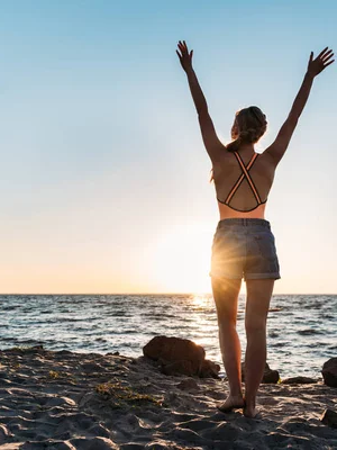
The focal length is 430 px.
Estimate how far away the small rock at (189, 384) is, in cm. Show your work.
Endpoints: (176, 385), (197, 383)
Real size: about 30.8 cm
Size in pixels = sqrt((197 - 176)^2 + (385 - 383)^2) = 21 px
Depth = focal length * real size / size in pixels = 430 * 30.8 / 21 = 630.7 cm
